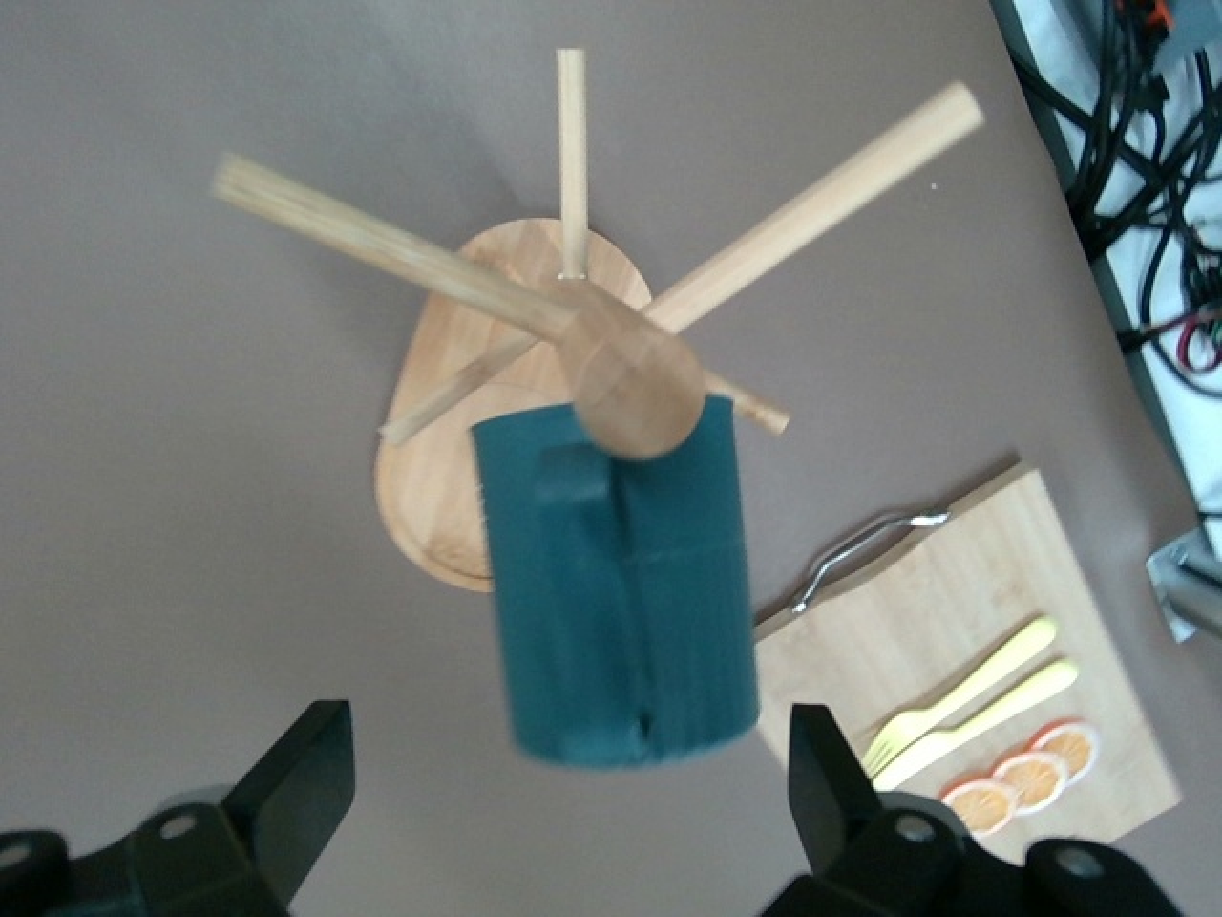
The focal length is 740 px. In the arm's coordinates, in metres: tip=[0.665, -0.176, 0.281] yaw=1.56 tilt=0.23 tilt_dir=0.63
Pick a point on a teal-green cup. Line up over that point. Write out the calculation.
Teal-green cup: at (621, 600)
Spot straight below the gripper: (566, 711)
Offset right in the image: about 0.014 m
Offset up in the image: about 0.028 m
Image right, in the arm's axes = (cos(yaw), sin(yaw)) = (cos(1.56), sin(1.56)) = (0.011, 1.000)
Image up, in the arm's axes = (-sin(yaw), cos(yaw)) = (-1.000, 0.011)
Move = offset right * image right + offset up * image up = 0.014 * (0.011, 1.000) + 0.028 * (-1.000, 0.011) = (-0.028, 0.014) m
New position = tip + move = (0.665, -0.176) + (-0.028, 0.014) = (0.637, -0.162) m
Distance to move = sqrt((-0.028)^2 + 0.014^2) = 0.031 m
Lined up already (within 0.02 m)? 0.031 >= 0.02, so no
